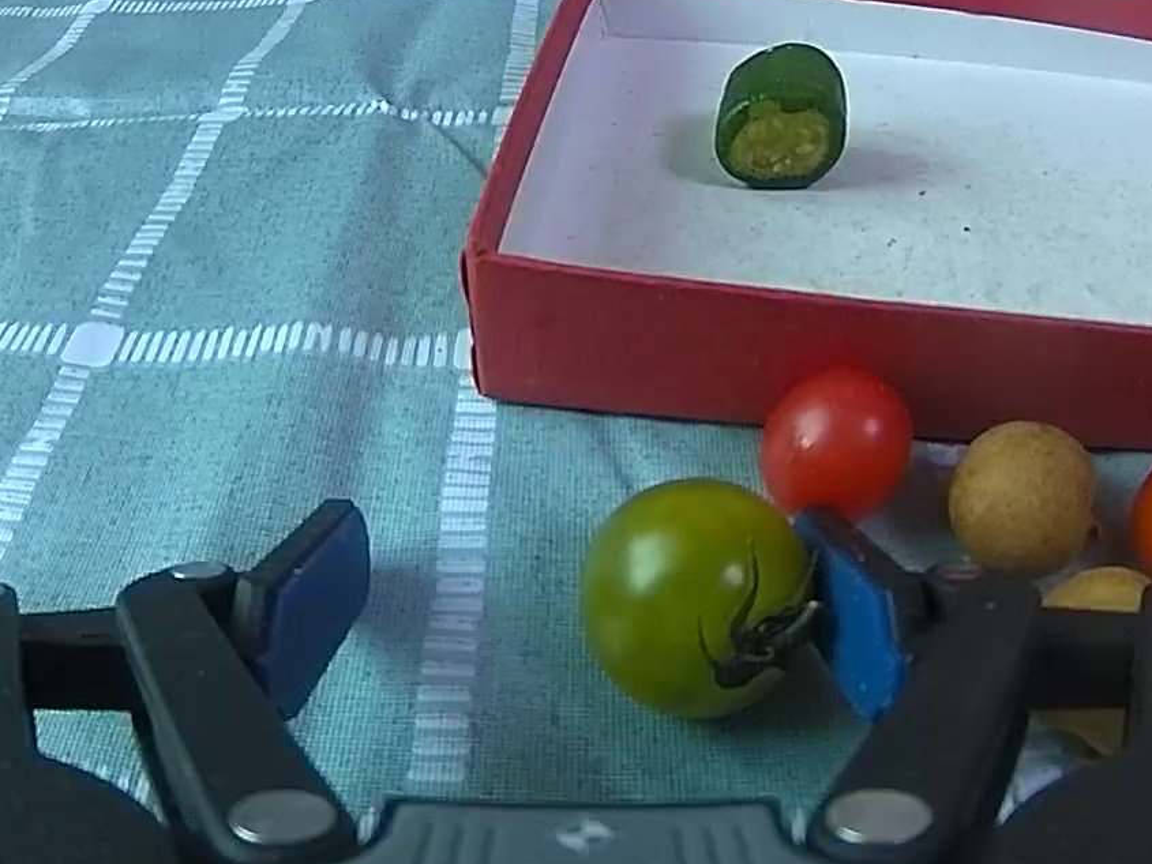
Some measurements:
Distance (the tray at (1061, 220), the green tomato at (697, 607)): 17.5 cm.
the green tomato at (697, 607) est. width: 3.1 cm.
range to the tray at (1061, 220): 24.7 cm.
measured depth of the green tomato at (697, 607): 12.5 cm.
